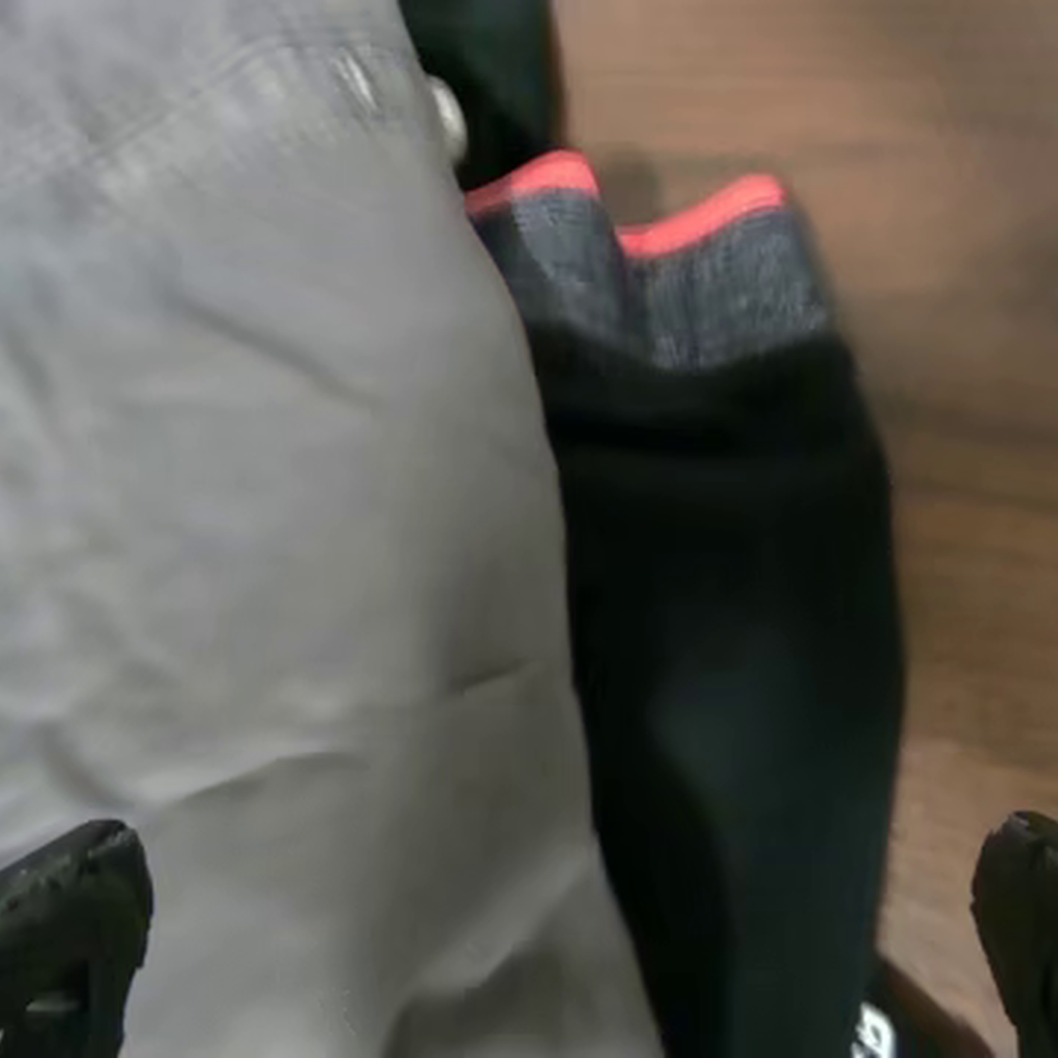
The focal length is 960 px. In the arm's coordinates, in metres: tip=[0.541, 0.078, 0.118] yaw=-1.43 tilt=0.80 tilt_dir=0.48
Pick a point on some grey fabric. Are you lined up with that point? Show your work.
Grey fabric: pixel (183, 603)
Where the gripper would land if lowered straight down: (723, 841)
Error right in the image ≈ -0.088 m
Error up in the image ≈ 0.041 m
Image right, in the arm's axes = (cos(yaw), sin(yaw)) = (cos(-1.43), sin(-1.43)) = (0.140, -0.990)
Image up, in the arm's axes = (-sin(yaw), cos(yaw)) = (0.990, 0.140)
Move = error right × image right + error up × image up = -0.088 × (0.140, -0.990) + 0.041 × (0.990, 0.140) = (0.028, 0.093) m
Target = tip + move = (0.541, 0.078) + (0.028, 0.093) = (0.569, 0.171) m
Length of the move = √(0.028² + 0.093²) = 0.097 m
Lined up (within 0.02 m)? 0.097 ≥ 0.02, so no
